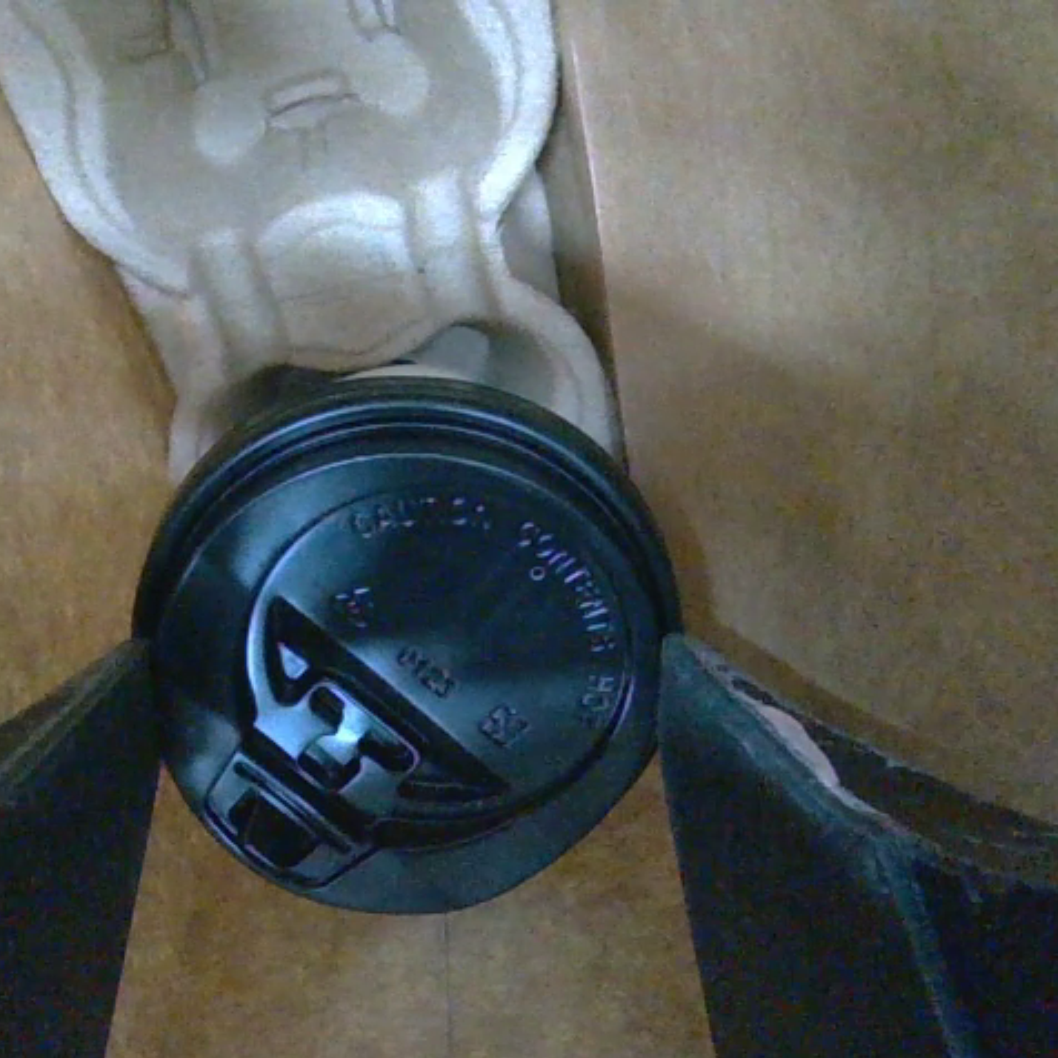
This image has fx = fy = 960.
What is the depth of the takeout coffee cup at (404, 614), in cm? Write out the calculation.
Real size ≈ 7.9 cm
Opposite edges: (359, 910), (440, 379)
Size in pixels = sqrt((440 - 359)^2 + (910 - 379)^2) = 537 px
Distance = focal length * real size / size in pixels = 960 * 7.9 / 537 = 14.1 cm
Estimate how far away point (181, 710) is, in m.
0.143
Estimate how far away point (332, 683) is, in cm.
14.2
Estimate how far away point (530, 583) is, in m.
0.138
